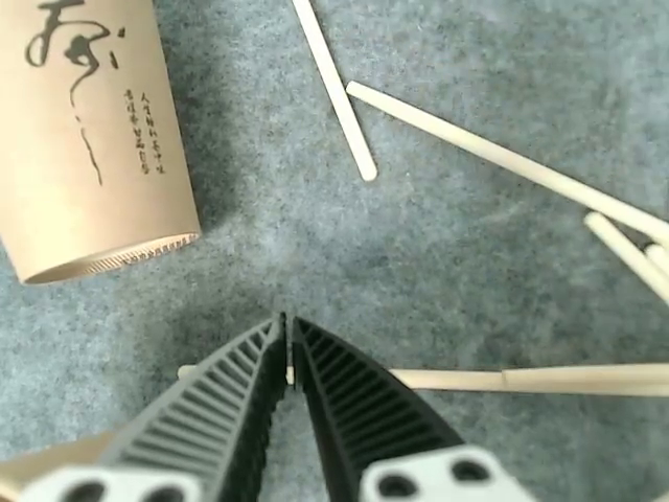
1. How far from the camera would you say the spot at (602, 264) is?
Roughly 14.1 centimeters.
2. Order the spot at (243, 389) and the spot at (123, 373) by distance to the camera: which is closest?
Closer: the spot at (243, 389)
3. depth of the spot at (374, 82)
Looks like 15.4 centimeters.
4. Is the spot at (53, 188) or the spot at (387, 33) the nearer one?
The spot at (53, 188), by the look of it.
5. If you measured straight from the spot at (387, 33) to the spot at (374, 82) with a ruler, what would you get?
My estimate is 1.6 centimeters.
